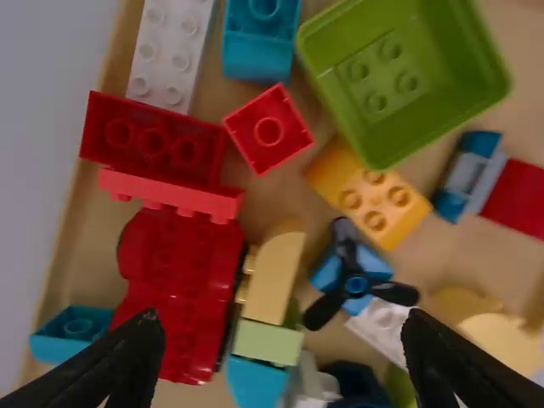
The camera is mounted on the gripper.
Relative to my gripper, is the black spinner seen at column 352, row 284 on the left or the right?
right

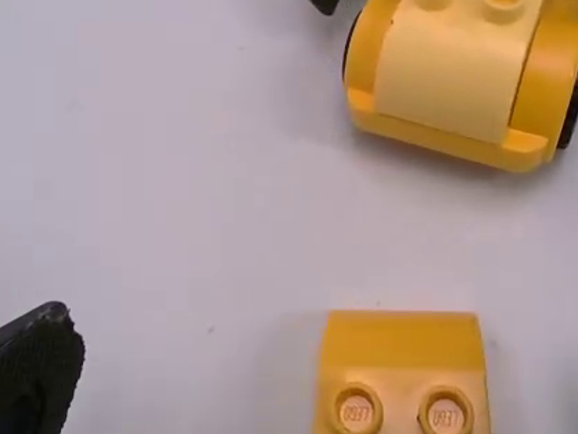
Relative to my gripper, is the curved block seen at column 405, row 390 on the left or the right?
right

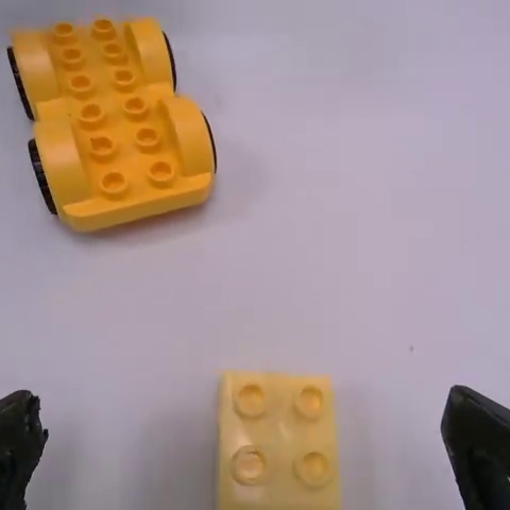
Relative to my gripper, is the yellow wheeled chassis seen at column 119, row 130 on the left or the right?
left

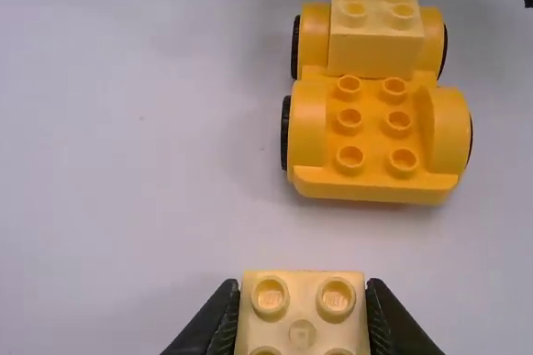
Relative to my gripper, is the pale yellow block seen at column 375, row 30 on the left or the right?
right

